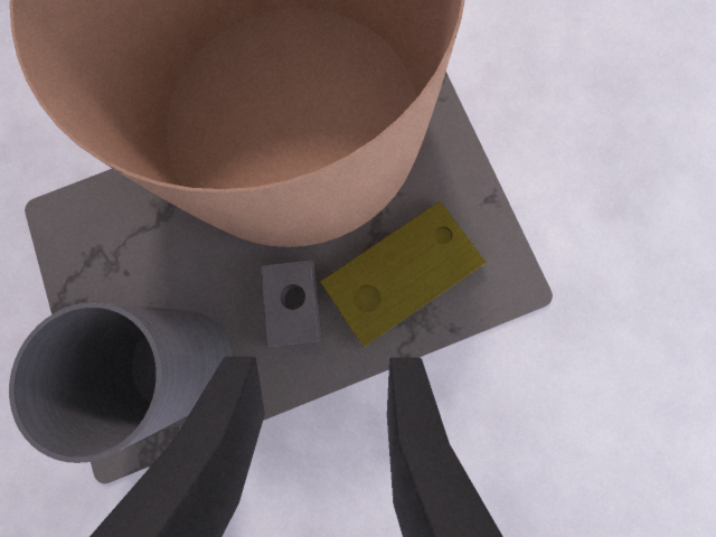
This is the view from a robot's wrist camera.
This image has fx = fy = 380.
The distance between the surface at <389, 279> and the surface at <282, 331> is 9.1cm.
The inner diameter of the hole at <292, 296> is 2.0cm.
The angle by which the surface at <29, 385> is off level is 90 deg.
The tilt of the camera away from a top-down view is 9 deg.
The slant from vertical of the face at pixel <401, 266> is 90 deg.
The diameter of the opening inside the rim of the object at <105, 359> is 7.6cm.
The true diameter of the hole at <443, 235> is 1.4cm.
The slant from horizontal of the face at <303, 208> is 90 deg.
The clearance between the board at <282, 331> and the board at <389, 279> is 0.4cm.
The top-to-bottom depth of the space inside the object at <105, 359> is 9.7cm.
